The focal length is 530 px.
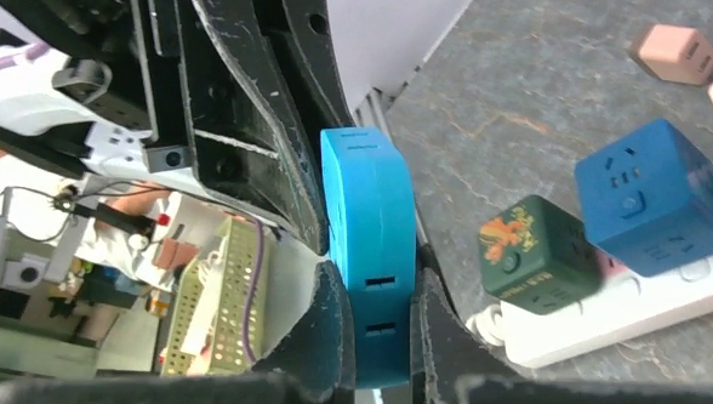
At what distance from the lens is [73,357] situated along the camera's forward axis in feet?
18.375

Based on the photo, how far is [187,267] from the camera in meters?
1.013

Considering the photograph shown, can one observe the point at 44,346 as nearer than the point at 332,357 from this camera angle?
No

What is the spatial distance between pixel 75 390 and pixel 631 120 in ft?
1.436

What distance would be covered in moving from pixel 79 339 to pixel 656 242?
6.403 m

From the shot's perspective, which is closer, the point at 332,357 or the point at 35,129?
the point at 332,357

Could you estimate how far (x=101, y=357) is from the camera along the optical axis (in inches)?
218.45

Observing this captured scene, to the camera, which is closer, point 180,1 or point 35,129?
point 180,1

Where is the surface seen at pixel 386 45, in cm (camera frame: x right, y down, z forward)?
(4.7, -23.7, 80.1)

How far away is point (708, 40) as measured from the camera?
0.367 m

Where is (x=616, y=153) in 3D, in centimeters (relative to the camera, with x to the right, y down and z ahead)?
(14.9, -2.8, 28.9)

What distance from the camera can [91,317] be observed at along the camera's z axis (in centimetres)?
580.2

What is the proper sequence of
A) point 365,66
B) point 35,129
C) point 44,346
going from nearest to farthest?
point 35,129 → point 365,66 → point 44,346

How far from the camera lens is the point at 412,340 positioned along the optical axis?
9.1 centimetres

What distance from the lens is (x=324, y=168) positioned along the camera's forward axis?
156mm

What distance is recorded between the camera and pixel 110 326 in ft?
18.851

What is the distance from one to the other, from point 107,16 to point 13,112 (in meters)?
0.247

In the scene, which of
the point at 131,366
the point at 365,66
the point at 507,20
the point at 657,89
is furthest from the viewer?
the point at 131,366

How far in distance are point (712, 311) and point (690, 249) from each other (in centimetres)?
4.7

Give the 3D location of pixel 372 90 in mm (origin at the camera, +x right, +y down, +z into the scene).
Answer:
(28, -177, 842)

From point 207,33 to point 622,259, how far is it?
246 mm

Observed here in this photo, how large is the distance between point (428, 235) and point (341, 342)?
48.2cm

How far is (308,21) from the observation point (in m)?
0.187
